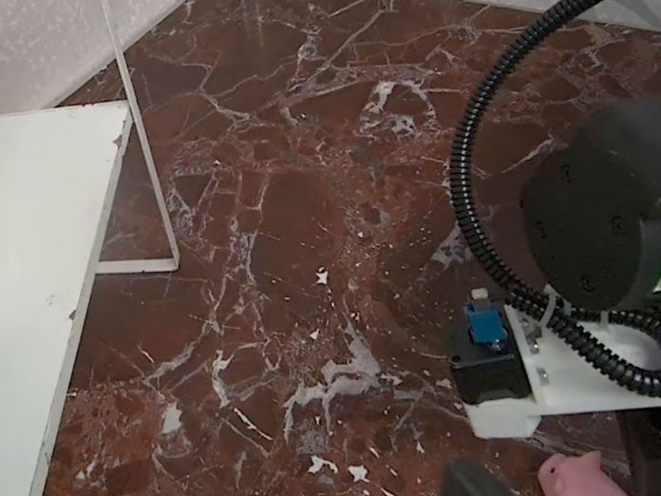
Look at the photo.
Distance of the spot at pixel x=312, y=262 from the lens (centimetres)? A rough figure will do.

about 55 cm

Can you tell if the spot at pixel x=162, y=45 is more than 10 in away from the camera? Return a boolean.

true

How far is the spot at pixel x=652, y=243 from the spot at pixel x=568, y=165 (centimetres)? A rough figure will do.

about 4 cm

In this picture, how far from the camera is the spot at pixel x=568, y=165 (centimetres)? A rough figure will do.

about 28 cm

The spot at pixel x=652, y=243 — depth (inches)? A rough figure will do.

about 10 in

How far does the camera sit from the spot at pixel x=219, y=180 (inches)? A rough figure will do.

about 24 in

